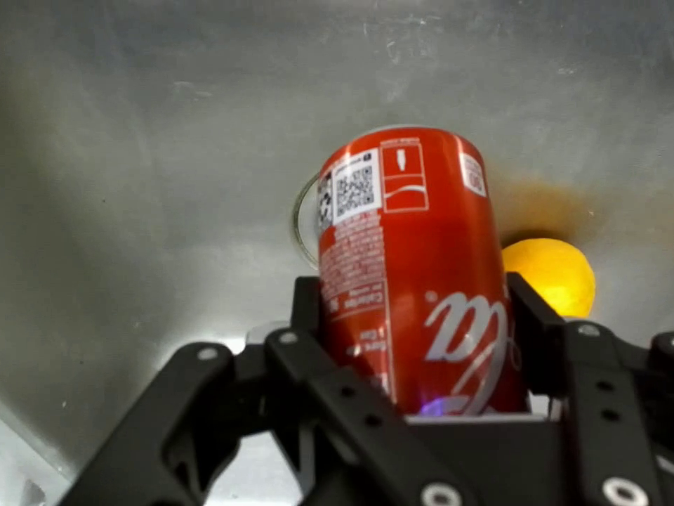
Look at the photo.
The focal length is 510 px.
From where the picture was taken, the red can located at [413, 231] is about 13.7 cm away.
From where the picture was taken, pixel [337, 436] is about 8.6 cm away.
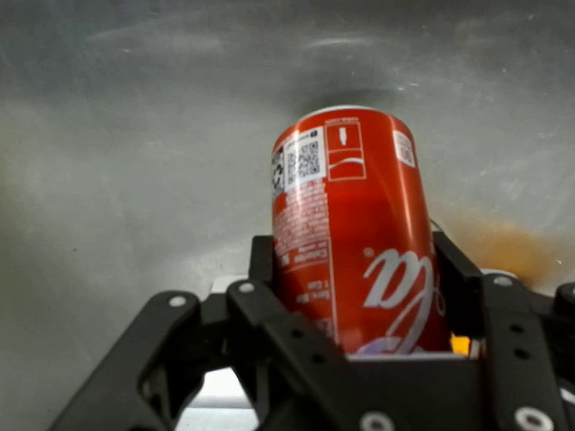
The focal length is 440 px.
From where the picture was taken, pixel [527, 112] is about 19.0 cm away.
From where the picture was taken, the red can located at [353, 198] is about 14.1 cm away.
